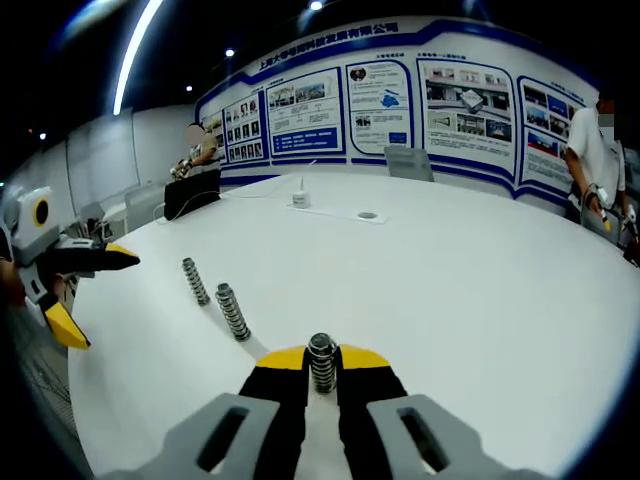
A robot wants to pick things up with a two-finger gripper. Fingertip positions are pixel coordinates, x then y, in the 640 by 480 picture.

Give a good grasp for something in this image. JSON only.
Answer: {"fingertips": [[227, 330], [240, 302]]}

